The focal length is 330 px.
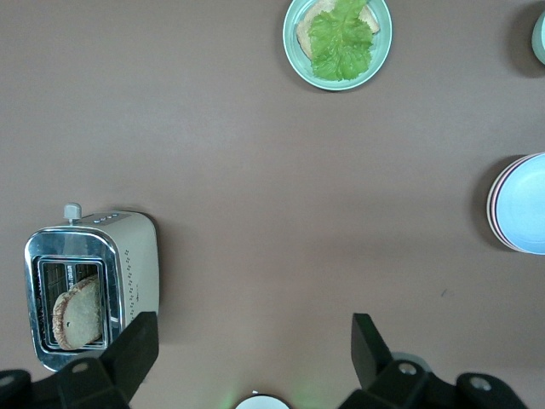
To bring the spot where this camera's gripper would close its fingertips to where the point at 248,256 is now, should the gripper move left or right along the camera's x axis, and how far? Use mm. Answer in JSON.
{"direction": "left", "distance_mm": 46}

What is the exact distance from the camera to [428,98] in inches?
25.02

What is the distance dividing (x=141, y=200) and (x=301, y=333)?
1.447 feet

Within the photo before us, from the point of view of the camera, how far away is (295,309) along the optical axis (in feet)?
2.320

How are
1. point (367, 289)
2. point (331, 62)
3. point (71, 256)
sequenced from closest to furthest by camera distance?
point (71, 256)
point (331, 62)
point (367, 289)

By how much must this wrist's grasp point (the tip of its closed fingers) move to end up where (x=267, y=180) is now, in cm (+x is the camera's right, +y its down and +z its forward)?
(-0.4, -11.8, 50.0)

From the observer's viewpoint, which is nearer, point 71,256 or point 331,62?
point 71,256

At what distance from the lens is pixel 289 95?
2.096 ft

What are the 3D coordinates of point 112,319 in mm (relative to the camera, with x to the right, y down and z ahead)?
(-261, 179, 526)

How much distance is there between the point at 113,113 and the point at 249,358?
1.927 ft

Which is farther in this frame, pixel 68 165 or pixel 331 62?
pixel 68 165

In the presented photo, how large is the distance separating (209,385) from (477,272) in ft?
2.084

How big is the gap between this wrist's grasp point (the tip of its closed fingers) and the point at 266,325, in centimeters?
58.2

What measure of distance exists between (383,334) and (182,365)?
450 millimetres

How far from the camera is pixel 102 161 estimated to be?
665 millimetres

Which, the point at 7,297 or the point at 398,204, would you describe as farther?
the point at 7,297

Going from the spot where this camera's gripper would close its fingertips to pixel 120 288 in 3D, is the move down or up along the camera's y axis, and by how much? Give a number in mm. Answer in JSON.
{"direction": "down", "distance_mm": 65}

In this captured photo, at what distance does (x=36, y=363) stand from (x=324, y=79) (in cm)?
87.2

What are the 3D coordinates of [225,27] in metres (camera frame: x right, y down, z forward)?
(-0.095, -0.342, 0.621)

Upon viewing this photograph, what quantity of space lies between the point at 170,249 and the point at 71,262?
204 mm

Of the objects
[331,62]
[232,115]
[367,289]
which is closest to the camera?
[331,62]

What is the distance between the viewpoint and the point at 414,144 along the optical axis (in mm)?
650

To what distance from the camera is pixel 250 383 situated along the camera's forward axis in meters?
0.737

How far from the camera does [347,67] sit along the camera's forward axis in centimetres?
61.1

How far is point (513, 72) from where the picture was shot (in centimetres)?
62.6

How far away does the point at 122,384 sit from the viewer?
119 millimetres

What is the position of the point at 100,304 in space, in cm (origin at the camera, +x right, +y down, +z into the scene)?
(-28.5, 15.7, 53.4)
